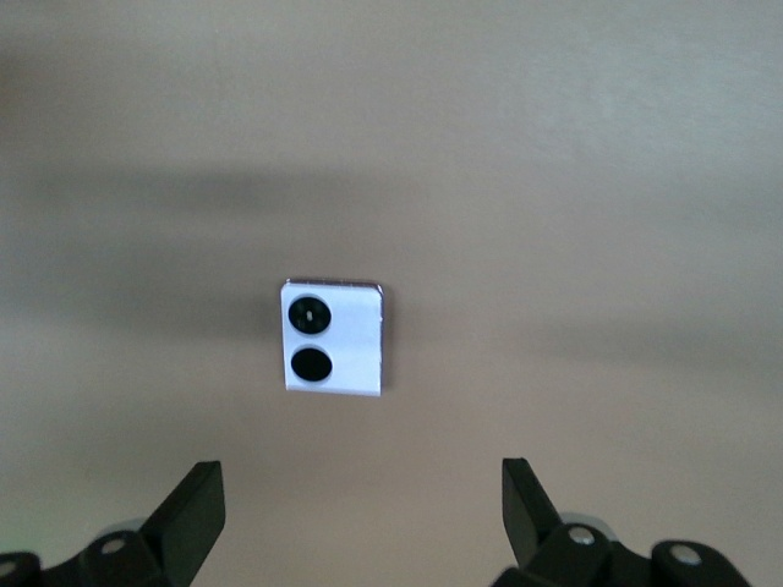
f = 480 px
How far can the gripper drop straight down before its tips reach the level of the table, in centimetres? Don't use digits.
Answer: Nineteen centimetres.
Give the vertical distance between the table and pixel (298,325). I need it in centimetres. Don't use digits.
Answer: Two centimetres.
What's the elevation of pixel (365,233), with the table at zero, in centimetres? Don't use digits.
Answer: Zero centimetres.
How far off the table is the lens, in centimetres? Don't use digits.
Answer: Thirty-three centimetres.
